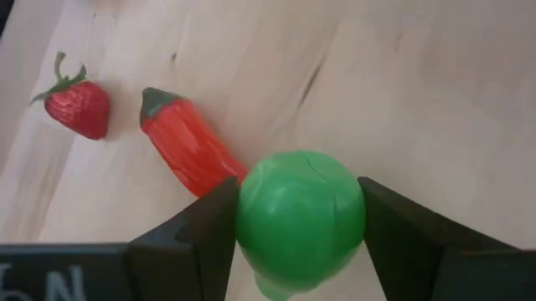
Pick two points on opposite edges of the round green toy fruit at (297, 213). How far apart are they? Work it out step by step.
Real size ≈ 5.1 cm
Edges: (271, 155), (328, 278)
Apparent size = √((328 - 271)² + (278 - 155)²) = 136 px
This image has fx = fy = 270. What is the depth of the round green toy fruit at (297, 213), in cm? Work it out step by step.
Depth = focal length · real size / apparent size = 270 · 5.1 / 136 = 10.1 cm
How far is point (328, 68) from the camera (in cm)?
15.6
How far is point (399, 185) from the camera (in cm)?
14.5
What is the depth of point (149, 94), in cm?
14.6
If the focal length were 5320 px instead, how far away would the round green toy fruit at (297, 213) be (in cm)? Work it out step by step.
Depth = focal length · real size / apparent size = 5320 · 5.1 / 136 = 199.5 cm
